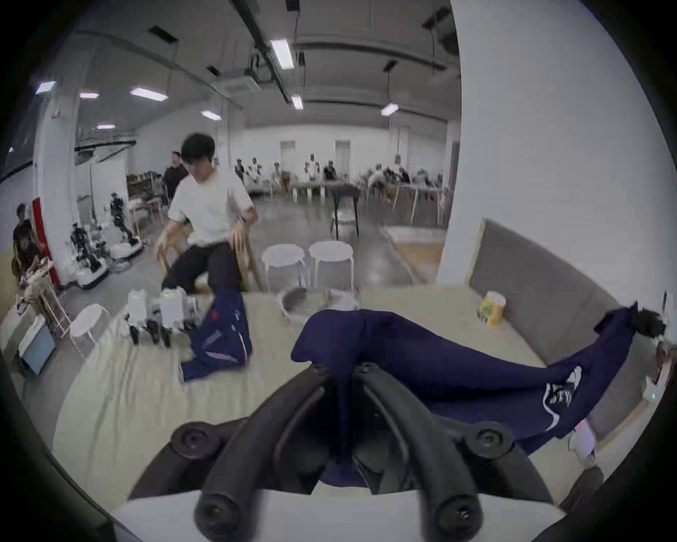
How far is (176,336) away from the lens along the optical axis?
23.95 inches

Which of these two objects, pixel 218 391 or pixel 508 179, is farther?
pixel 508 179

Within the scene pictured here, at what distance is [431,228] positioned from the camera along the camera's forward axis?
3.858 metres

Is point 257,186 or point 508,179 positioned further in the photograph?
point 257,186

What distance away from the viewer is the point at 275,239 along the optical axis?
3.153 m

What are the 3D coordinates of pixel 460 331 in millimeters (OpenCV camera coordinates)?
(485, 243, 697)

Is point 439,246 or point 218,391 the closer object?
point 218,391

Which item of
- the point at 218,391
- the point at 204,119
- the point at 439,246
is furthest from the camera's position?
the point at 204,119

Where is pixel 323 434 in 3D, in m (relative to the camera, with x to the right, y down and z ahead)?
(-0.007, 0.079, 0.078)

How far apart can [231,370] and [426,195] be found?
250.01 inches

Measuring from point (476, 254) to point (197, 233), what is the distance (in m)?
1.648

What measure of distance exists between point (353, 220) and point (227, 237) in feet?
6.933

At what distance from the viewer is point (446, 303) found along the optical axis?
863 mm

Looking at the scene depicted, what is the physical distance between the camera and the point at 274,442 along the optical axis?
0.151 ft

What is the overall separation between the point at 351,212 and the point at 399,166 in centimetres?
477.6

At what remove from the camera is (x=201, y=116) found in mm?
4806

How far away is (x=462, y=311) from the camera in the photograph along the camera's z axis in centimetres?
80.8

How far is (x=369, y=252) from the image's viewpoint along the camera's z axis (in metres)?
2.704

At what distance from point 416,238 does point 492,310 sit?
2578 mm

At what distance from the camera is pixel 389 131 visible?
588.1cm

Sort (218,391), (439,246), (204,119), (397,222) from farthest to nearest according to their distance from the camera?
(204,119) > (397,222) > (439,246) > (218,391)

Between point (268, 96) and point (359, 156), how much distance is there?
3944mm

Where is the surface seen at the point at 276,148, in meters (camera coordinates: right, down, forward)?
(-2.156, -4.213, 6.052)
